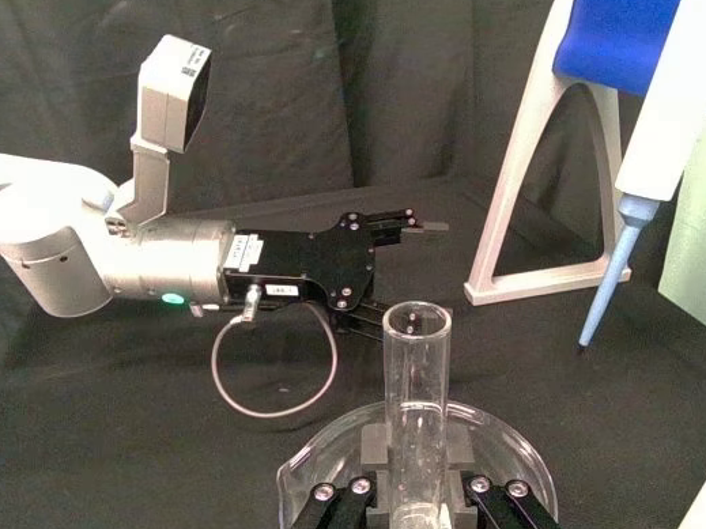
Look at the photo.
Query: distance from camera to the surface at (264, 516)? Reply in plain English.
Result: The surface at (264, 516) sits 315 mm from the camera.
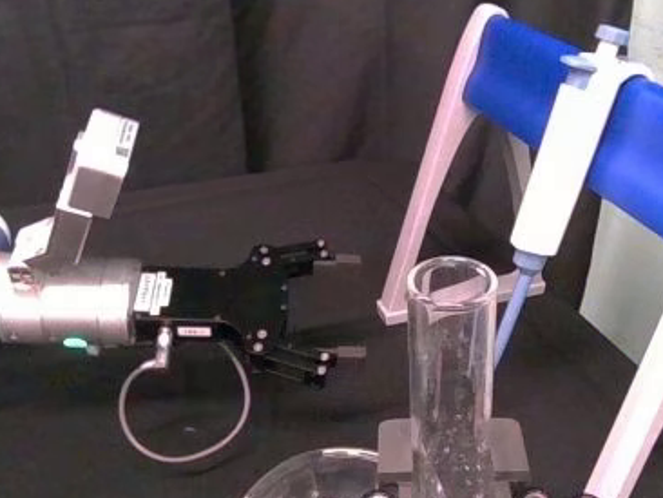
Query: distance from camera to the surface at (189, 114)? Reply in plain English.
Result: The surface at (189, 114) sits 842 mm from the camera.
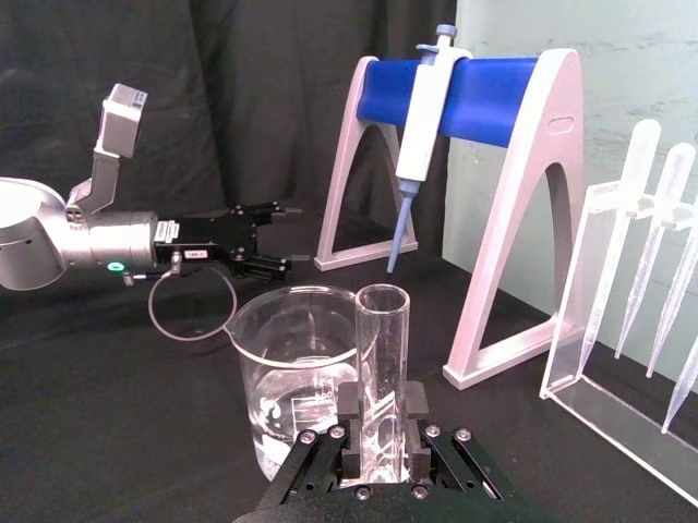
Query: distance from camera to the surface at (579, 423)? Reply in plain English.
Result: The surface at (579, 423) sits 345 mm from the camera.
